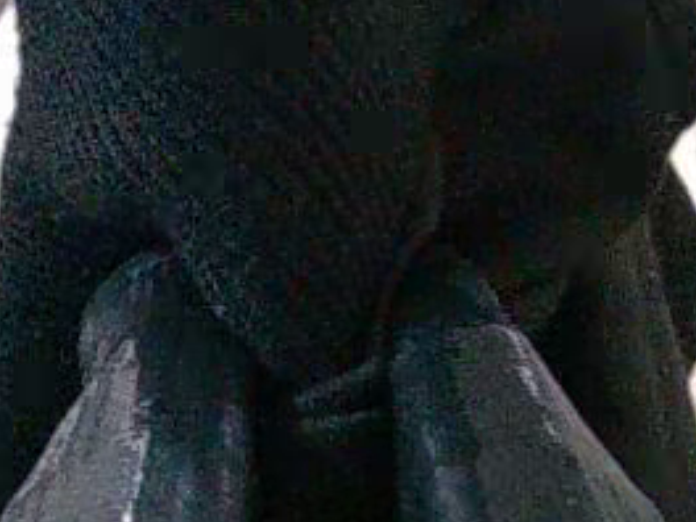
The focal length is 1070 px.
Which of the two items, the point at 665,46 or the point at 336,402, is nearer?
the point at 336,402

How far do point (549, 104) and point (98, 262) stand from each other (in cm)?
4.8

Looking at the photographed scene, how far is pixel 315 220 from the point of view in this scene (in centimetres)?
7.4

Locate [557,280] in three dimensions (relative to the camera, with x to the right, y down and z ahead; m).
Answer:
(0.022, 0.002, 0.115)

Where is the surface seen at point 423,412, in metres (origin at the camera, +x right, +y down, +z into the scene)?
(0.005, 0.010, 0.069)

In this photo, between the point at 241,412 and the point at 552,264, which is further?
the point at 552,264

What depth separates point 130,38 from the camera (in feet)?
0.234

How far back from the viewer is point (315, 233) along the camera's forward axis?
0.074 m

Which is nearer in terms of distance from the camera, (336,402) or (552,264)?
(336,402)

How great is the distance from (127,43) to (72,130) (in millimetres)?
10

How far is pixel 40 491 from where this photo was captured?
0.207 ft

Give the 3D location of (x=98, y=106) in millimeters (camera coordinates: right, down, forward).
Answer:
(-18, -11, 75)

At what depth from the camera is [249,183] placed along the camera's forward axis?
2.84 inches

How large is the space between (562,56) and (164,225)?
1.91 inches

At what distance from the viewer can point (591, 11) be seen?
109 mm

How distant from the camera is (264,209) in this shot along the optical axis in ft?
0.239

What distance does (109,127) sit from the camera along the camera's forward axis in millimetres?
75

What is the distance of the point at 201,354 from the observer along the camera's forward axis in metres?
0.071
